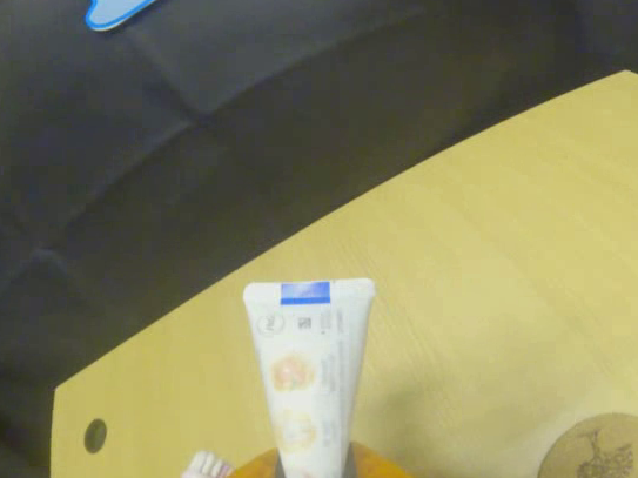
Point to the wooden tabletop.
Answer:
(557,263)

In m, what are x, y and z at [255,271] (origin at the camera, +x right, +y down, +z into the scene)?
(-0.076, 0.043, 0.462)

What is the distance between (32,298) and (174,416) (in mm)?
335

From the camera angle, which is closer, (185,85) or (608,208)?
(608,208)

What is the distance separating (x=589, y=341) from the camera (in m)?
0.220

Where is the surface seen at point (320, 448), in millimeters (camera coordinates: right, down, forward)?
(1, 75, 107)

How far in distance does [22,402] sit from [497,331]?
2.854ft

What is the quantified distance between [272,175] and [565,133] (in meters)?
0.375

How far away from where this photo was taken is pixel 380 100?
0.430 metres

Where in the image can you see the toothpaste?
[311, 395]

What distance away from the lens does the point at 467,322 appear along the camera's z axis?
0.281 metres

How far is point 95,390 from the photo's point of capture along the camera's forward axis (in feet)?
1.431

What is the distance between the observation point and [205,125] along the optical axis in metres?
0.401

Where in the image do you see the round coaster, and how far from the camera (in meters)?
(600, 470), 0.146 meters

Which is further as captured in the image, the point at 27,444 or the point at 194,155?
the point at 27,444

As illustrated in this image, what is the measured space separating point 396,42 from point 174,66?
23.9 cm

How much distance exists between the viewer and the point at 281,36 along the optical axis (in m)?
0.361

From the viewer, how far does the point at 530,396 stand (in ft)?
0.693

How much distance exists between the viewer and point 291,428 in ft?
0.350

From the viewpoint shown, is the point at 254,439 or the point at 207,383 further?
the point at 207,383

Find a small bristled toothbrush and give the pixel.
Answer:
[205,470]
